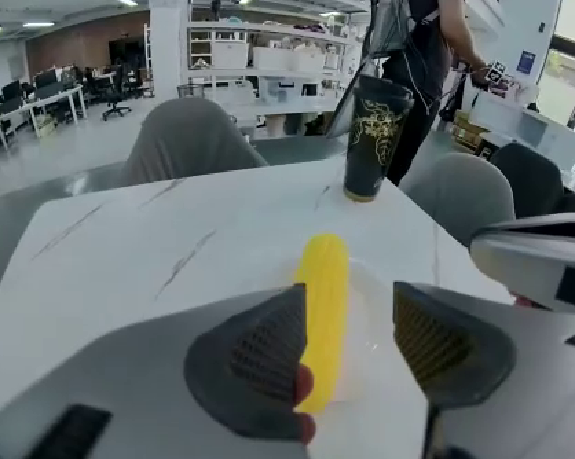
Input: In this picture, how far from the camera is the corn cob at x=323, y=296 in millimetres? Format: JSON
Output: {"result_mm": 169}
Input: In this picture, how far from the camera is the plate at x=374, y=281 in millimetres? Format: JSON
Output: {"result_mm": 236}
Input: In this picture, how far from the camera is the person at x=438, y=22 in millimetres? Format: JSON
Output: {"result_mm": 381}
Input: In this picture, how far from the camera is pixel x=215, y=193 in millimetres? Format: JSON
Output: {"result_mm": 345}
